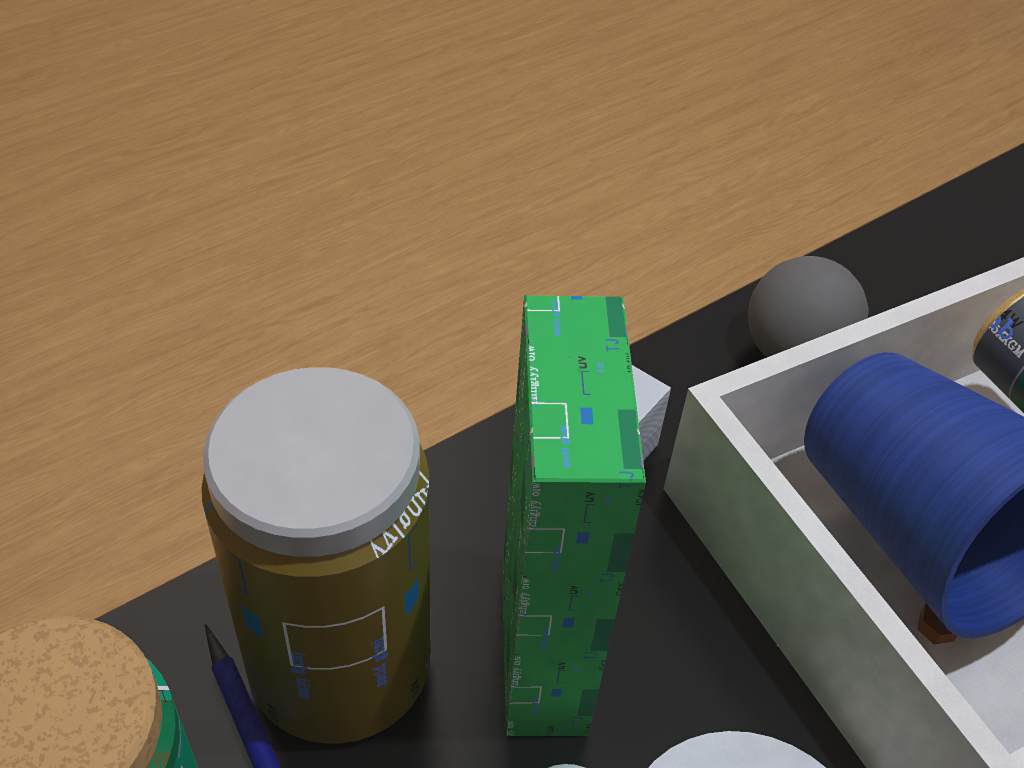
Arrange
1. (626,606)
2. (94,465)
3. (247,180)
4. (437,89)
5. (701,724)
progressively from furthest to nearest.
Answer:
(437,89), (247,180), (94,465), (626,606), (701,724)

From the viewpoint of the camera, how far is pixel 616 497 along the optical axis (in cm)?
36.2

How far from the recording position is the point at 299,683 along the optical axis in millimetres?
440

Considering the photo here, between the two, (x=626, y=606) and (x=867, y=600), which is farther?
(x=626, y=606)

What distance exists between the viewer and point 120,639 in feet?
1.240

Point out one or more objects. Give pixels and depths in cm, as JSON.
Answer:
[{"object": "ball", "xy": [803, 303], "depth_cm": 58.7}, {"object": "box", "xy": [568, 509], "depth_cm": 36.6}]

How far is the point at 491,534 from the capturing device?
0.554 metres

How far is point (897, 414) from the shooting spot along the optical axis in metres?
0.488

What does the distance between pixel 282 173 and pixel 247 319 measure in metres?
0.311

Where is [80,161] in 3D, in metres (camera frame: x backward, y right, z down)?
(-1.830, -0.663, -0.342)

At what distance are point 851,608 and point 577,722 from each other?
118 millimetres

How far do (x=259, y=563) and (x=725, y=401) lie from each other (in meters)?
0.229

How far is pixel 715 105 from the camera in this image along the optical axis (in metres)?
2.003

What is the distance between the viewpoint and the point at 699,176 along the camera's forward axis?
73.98 inches

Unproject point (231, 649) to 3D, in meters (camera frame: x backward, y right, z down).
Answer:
(-0.510, -0.120, 0.114)

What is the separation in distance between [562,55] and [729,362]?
5.085ft

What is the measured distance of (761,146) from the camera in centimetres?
193.7

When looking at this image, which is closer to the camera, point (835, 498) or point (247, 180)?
point (835, 498)
